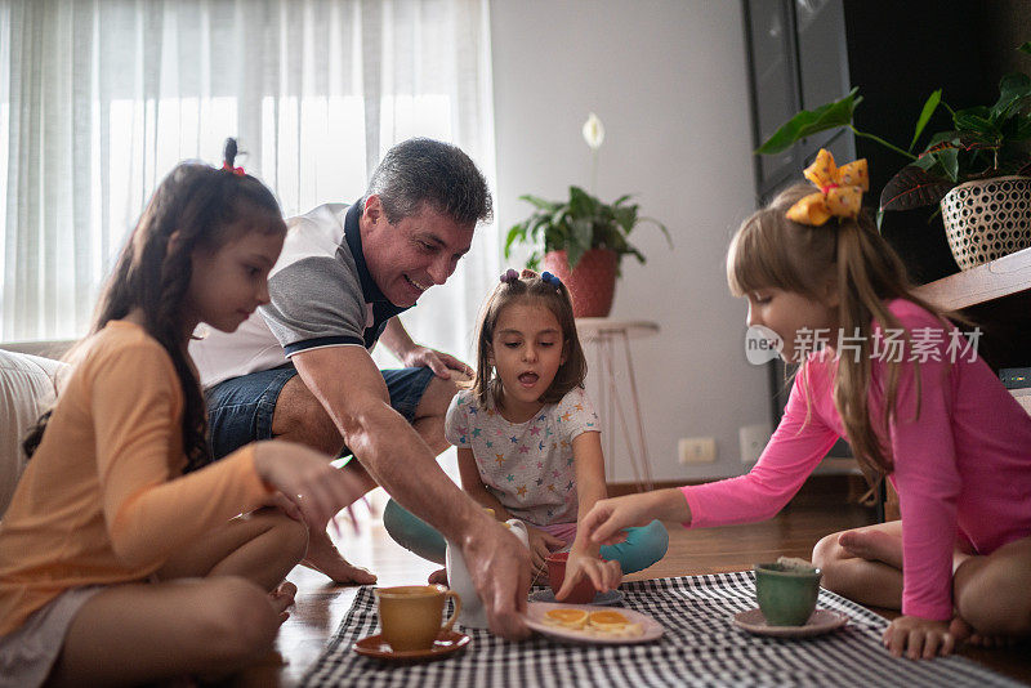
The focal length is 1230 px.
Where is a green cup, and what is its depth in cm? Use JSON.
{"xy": [786, 593], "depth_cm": 154.6}
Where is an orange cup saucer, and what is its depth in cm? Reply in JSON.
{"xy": [411, 655], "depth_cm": 148.8}
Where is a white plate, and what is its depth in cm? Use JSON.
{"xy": [587, 637], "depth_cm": 150.9}
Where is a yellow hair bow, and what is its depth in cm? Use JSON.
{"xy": [831, 191], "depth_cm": 160.4}
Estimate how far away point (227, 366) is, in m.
2.263
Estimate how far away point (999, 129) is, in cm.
224.5
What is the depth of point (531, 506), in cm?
214.0
